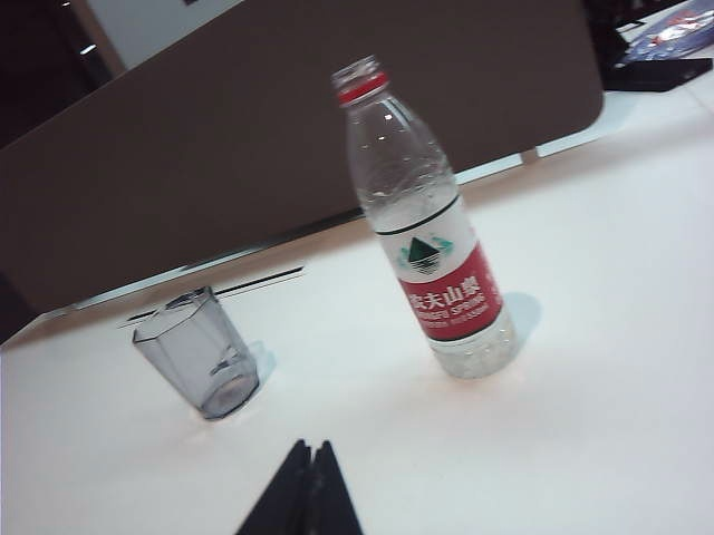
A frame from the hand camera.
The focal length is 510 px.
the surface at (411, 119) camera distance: 30.7 cm
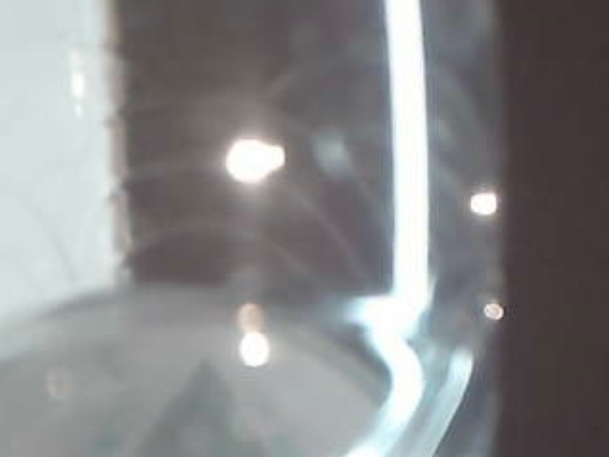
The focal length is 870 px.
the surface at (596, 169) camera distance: 39.1 cm
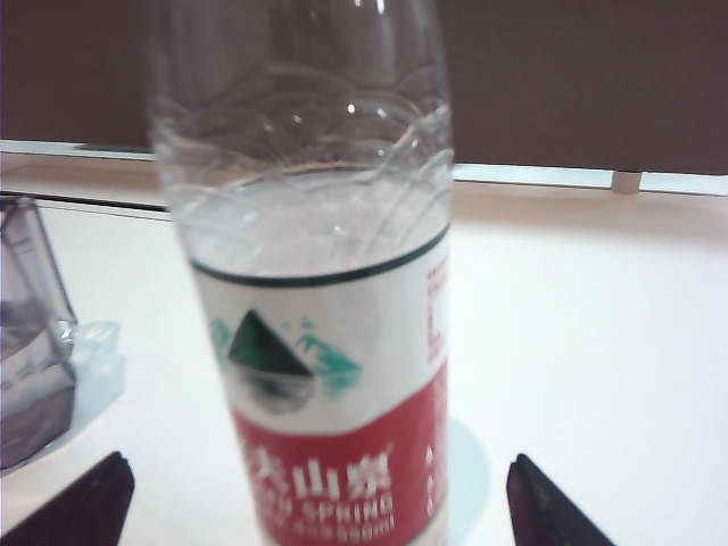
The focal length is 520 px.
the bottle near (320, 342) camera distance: 10.4 cm
